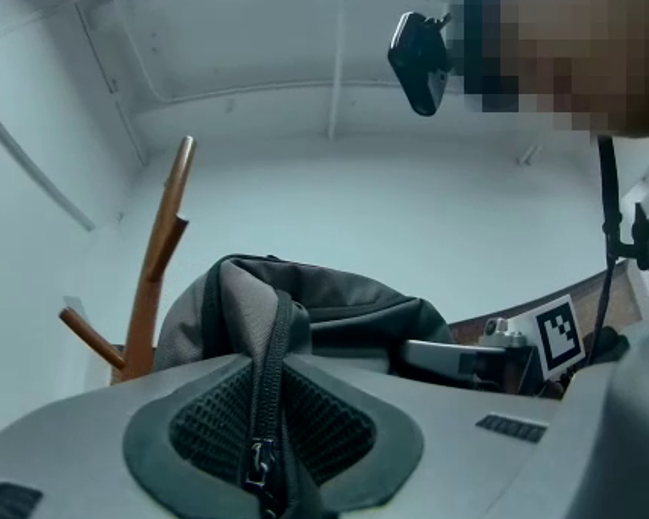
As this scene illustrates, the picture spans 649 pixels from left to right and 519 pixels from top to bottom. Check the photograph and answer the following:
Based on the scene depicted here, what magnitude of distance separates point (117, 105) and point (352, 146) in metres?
1.76

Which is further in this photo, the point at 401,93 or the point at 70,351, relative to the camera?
the point at 401,93

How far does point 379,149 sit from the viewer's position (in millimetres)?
1687

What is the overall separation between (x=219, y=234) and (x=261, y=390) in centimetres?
130.4

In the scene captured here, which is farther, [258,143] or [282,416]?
[258,143]

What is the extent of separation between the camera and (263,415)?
9.6 cm

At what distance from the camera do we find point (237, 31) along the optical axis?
3.207ft

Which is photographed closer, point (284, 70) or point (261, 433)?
point (261, 433)

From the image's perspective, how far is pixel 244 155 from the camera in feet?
4.96

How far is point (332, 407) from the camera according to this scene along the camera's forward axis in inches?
3.15

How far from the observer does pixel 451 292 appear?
1.32 m

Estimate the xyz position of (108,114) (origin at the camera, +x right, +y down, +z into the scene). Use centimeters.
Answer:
(-133.0, -94.2, 86.9)

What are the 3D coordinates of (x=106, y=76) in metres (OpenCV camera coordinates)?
(-1.312, -1.188, 0.760)

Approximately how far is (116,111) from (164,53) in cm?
52.6

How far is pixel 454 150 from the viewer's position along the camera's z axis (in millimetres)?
1821

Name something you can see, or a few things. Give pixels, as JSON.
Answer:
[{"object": "zipper", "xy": [261, 443]}]

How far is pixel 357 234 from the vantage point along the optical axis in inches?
53.88

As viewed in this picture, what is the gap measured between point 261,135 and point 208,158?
0.46 meters
